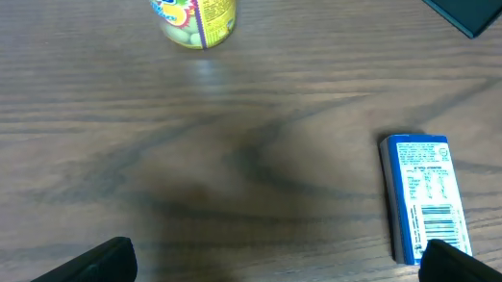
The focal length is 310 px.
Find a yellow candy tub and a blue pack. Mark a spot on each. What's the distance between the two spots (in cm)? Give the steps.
Yellow candy tub: at (191, 6), depth ≈ 18.7 cm
Blue pack: at (425, 194), depth ≈ 18.1 cm
Difference across the image ≈ 17.8 cm
Depth difference = 18.7 - 18.1 = 0.6 cm
Straight-line distance = √(difference across the image² + depth difference²) = √(17.8² + 0.6²) = 17.8 cm
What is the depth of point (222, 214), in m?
0.19
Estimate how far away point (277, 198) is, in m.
0.20
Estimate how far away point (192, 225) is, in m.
0.19
